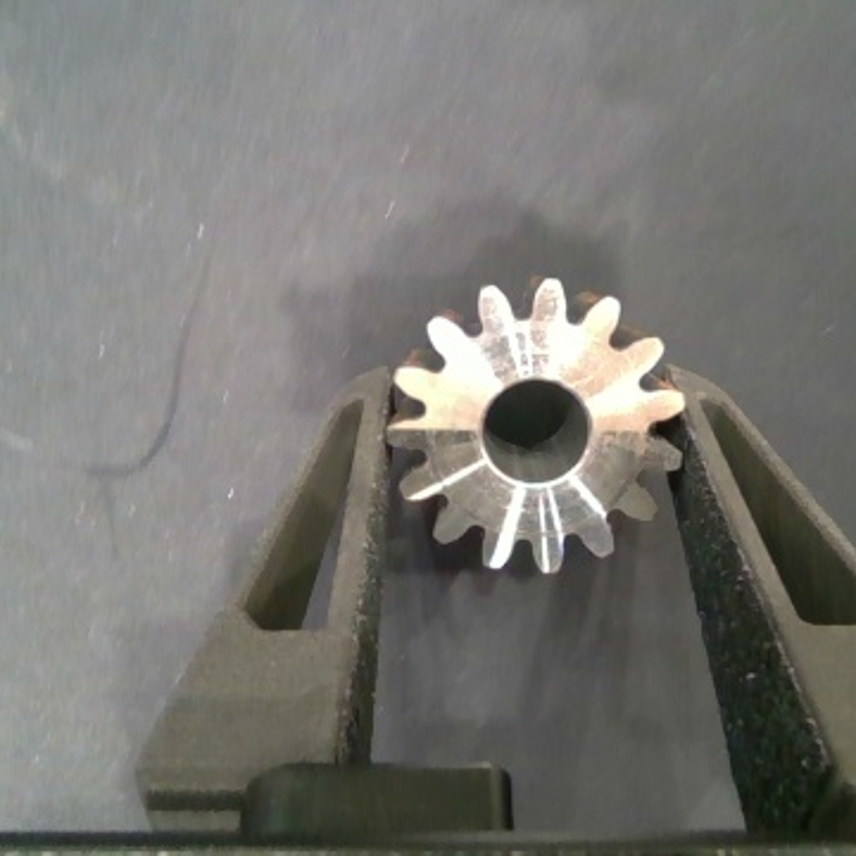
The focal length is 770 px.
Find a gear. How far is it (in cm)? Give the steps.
Pixel: (540, 443)
Opposite edges: (525, 541), (548, 278)
Size in pixels = √((548 − 525)² + (541 − 278)²) = 264 px
Real size ≈ 3.7 cm
Depth = focal length × real size ÷ size in pixels = 770 × 3.7 ÷ 264 = 10.8 cm
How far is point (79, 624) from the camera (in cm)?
15.3
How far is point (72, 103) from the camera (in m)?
0.137
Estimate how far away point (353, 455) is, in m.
0.102
